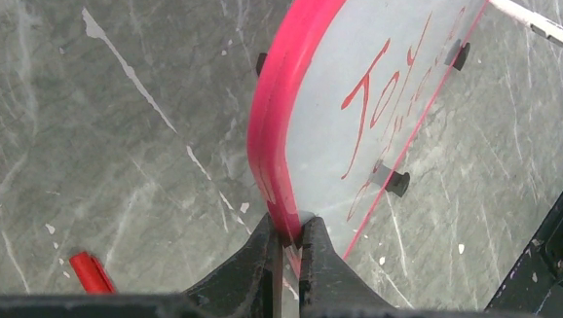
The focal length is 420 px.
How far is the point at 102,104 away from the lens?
0.957 ft

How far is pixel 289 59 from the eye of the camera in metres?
0.090

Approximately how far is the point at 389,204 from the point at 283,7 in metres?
0.201

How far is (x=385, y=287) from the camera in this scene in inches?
14.82

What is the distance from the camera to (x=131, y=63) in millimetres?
303

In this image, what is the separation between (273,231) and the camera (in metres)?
0.120

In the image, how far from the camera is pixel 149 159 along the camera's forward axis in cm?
30.1

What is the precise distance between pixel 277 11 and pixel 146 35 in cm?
11.2

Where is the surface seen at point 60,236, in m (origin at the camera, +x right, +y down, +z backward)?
(-0.138, 0.049, -0.272)

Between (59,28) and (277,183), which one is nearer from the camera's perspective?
(277,183)

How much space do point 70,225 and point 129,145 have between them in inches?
2.48

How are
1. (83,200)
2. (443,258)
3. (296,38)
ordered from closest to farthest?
(296,38) < (83,200) < (443,258)

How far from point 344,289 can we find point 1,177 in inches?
10.07

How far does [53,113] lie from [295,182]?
22.0 centimetres

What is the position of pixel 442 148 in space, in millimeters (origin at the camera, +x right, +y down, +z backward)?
(169, -11, -429)

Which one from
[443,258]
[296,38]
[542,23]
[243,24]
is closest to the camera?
[296,38]

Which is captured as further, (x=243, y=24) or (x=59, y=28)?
(x=243, y=24)

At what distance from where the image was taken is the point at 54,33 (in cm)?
28.4

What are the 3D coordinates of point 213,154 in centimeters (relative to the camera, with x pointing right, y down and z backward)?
(-5.0, -0.3, -32.1)

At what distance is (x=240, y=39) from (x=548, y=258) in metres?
0.436

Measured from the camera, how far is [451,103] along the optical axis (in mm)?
443

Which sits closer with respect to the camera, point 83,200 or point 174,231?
point 83,200

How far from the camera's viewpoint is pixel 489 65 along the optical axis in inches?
18.92
